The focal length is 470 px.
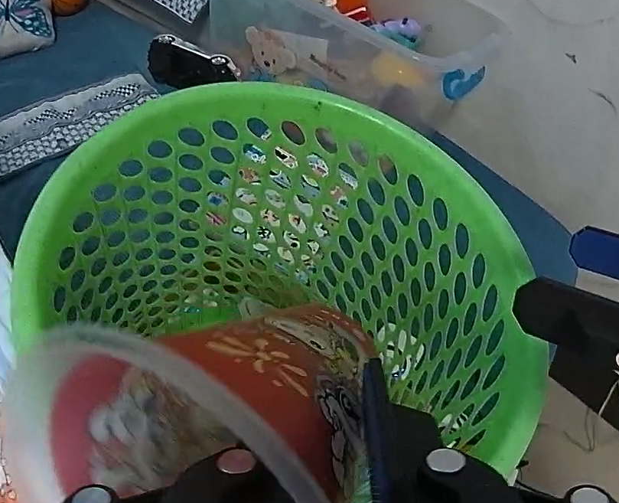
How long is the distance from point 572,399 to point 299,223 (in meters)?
0.973

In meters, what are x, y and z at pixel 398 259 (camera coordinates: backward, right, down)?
(-0.337, 0.064, 0.006)

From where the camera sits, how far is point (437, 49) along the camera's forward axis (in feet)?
2.498

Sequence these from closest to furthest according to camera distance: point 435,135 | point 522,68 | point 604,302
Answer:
point 604,302, point 522,68, point 435,135

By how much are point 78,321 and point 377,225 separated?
0.693ft

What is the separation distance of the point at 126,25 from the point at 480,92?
2.444 feet

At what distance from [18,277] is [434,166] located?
0.244 metres

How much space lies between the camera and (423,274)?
322 millimetres

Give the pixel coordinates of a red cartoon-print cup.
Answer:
(213, 383)

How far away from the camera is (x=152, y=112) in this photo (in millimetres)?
248

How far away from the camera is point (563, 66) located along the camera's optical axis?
2.143ft

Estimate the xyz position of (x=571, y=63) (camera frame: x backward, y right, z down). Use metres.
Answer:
(-0.642, 0.424, -0.309)

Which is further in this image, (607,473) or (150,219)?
(607,473)

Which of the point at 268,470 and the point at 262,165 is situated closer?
the point at 268,470

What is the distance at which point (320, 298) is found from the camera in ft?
1.350

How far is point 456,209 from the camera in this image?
28.8cm

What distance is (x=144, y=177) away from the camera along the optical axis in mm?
271

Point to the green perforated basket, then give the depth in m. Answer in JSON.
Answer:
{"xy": [260, 107], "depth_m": 0.290}

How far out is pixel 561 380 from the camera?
997mm
